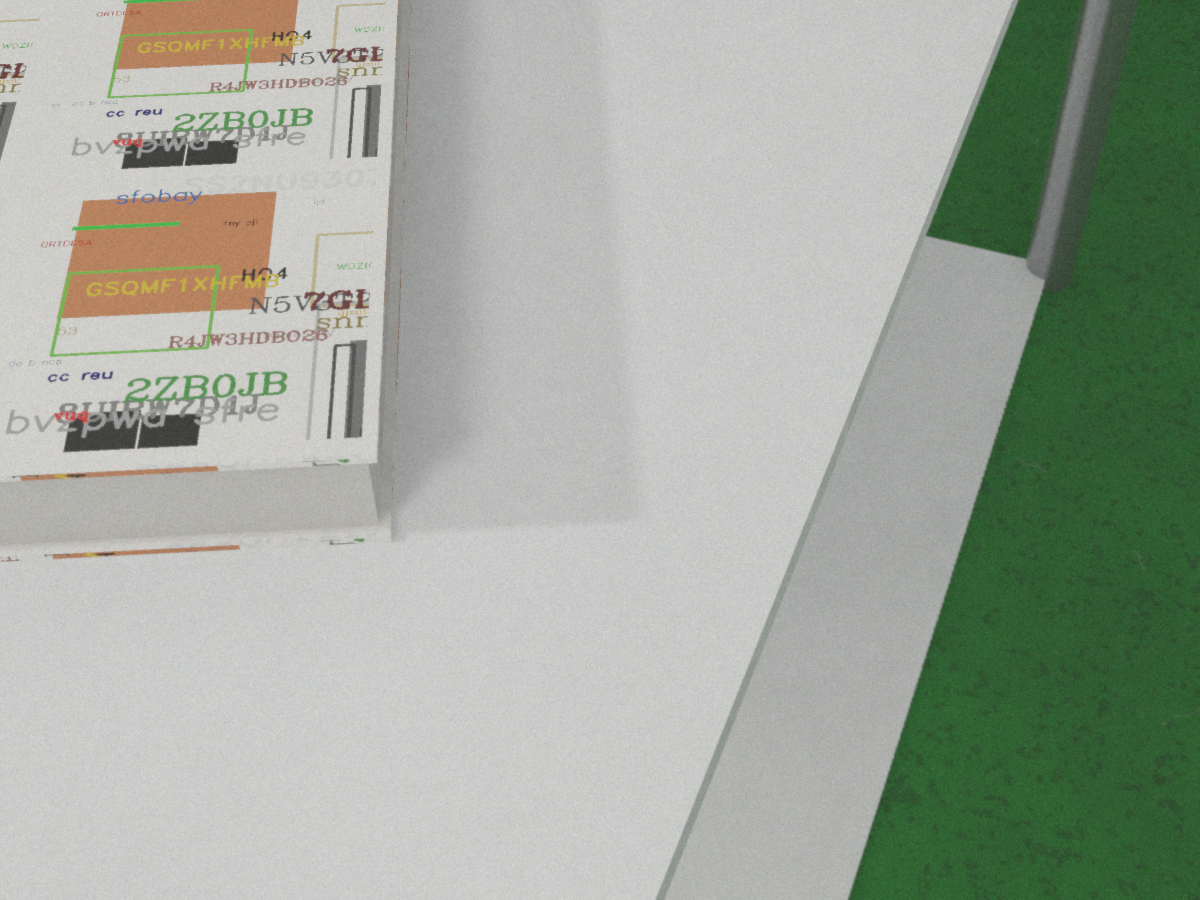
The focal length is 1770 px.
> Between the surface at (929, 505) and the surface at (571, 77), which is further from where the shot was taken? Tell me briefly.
I think the surface at (929, 505).
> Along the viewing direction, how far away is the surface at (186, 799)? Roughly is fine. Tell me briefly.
Its depth is about 203 millimetres.
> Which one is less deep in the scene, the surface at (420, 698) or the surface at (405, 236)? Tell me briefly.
The surface at (420, 698) is closer to the camera.
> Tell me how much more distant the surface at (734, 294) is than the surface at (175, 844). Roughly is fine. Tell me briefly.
My estimate is 58 millimetres.
